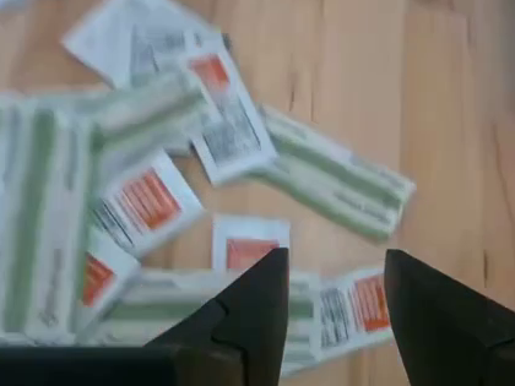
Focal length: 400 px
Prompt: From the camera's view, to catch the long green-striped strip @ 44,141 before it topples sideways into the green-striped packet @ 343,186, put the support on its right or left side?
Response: right

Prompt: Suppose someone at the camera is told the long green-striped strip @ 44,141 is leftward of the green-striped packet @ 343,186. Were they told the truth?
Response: yes

